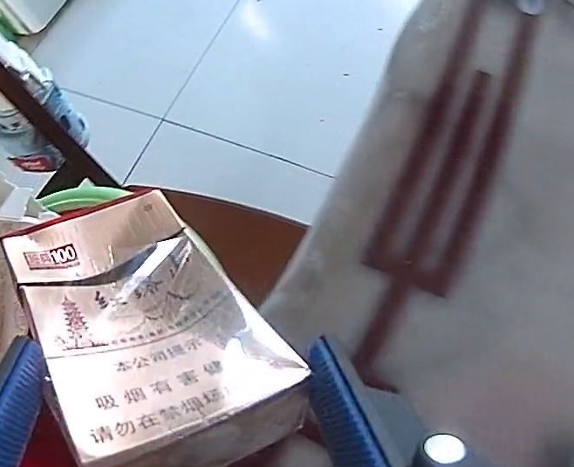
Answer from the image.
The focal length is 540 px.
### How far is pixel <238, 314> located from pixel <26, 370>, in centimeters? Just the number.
5.3

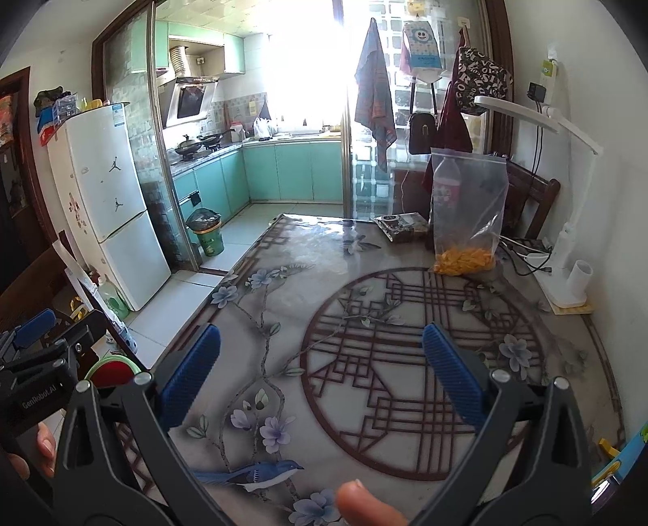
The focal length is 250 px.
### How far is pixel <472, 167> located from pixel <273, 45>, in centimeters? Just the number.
319.5

